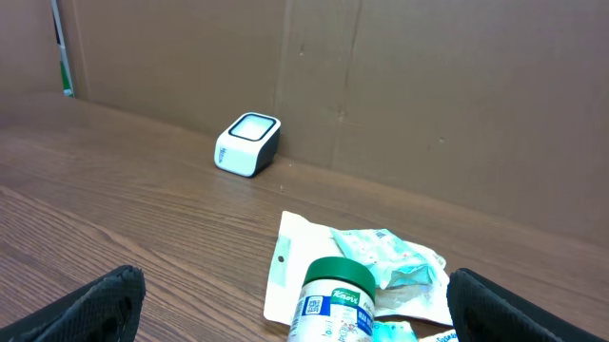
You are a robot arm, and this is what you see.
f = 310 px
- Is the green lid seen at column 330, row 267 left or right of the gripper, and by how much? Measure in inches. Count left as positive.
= -1.0
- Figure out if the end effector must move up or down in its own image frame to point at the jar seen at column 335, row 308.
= down
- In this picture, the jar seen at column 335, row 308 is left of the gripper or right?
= right
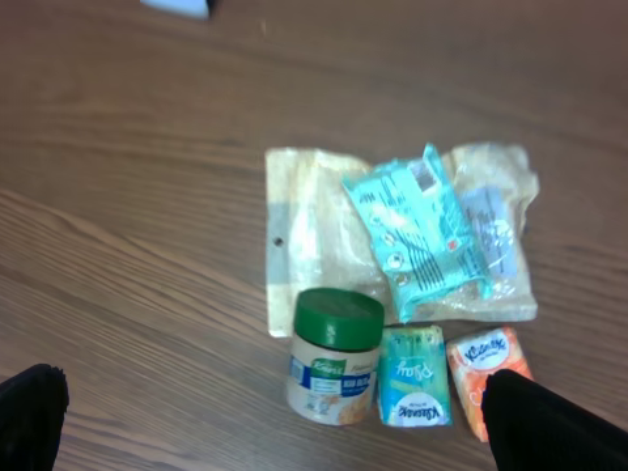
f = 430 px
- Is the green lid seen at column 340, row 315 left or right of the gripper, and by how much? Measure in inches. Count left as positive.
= -1.5
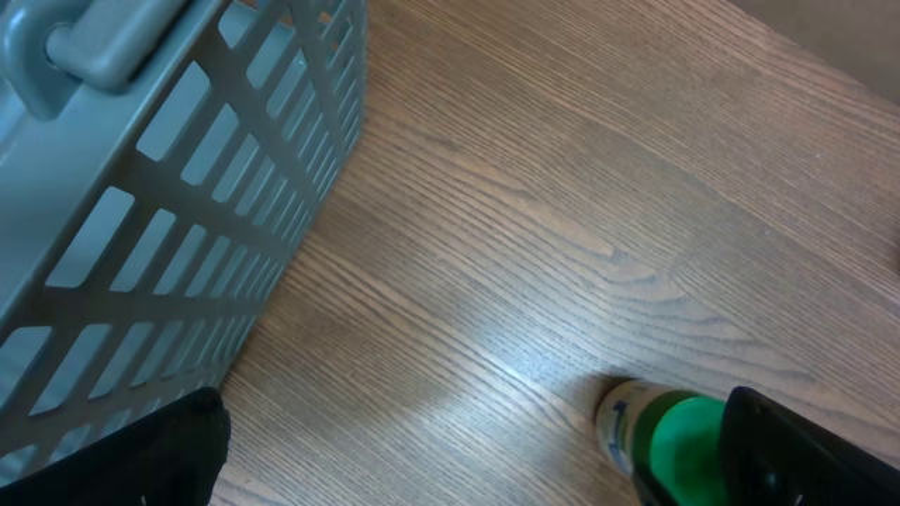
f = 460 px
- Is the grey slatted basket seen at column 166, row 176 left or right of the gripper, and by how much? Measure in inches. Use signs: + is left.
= +2.7
